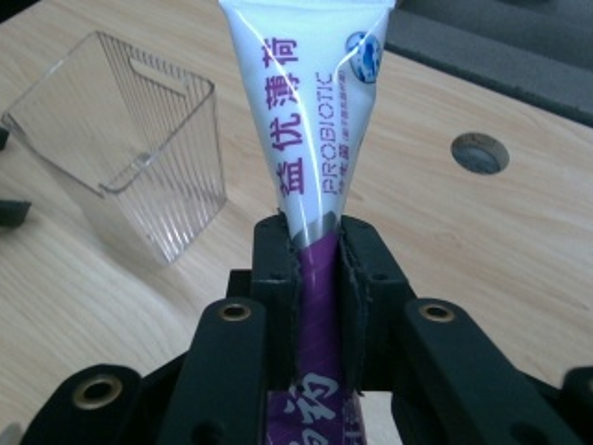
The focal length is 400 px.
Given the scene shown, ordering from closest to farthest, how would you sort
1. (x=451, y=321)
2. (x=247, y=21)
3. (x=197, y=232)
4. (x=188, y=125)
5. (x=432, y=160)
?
(x=451, y=321) → (x=247, y=21) → (x=188, y=125) → (x=197, y=232) → (x=432, y=160)

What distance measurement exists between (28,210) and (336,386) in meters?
0.340

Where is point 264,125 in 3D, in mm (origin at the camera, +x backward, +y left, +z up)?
(-92, 8, 22)

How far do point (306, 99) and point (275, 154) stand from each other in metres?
0.014

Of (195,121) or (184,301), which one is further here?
(184,301)

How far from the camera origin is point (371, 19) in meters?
0.095

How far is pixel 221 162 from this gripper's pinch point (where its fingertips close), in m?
0.194

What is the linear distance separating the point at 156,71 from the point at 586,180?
1.163 feet

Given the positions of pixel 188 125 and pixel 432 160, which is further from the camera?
pixel 432 160

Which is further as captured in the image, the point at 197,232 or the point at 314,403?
the point at 197,232

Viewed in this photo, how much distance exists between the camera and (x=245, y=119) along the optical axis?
15.18 inches

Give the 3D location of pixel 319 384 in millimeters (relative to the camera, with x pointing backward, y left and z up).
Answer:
(-90, -5, -36)

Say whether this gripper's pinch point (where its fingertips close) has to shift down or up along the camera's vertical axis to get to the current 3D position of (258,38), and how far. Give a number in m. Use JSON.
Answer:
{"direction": "up", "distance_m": 0.048}

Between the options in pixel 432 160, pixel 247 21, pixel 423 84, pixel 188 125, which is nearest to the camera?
pixel 247 21

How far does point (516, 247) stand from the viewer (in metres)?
0.316

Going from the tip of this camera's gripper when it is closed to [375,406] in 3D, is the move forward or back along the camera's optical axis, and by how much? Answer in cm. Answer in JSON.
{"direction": "forward", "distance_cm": 14.2}

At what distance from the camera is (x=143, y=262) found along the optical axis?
30.6 cm

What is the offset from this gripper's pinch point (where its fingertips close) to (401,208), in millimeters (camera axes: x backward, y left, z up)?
(-221, -82, 18)

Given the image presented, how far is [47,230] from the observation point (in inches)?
12.61

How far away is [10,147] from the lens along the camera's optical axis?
1.210 feet

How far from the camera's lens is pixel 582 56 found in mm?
1345

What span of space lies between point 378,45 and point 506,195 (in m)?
0.290

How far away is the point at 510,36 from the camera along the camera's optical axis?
140.2 cm

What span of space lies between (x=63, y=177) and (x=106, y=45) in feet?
0.337

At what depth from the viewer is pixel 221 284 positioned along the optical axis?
29.6 centimetres

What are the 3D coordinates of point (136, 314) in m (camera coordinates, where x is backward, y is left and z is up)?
(-0.284, 0.116, -0.066)

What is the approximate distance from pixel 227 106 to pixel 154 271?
182mm
